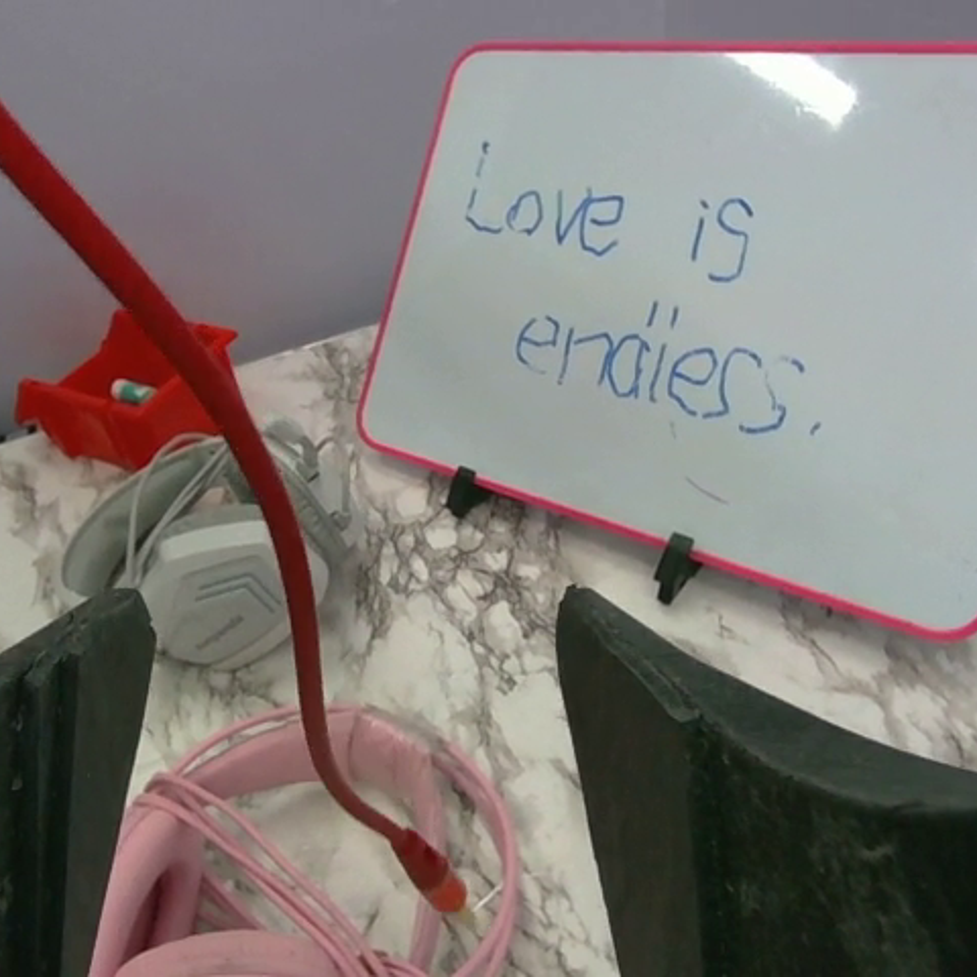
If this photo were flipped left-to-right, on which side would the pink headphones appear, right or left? right
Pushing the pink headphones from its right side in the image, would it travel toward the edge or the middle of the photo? the edge
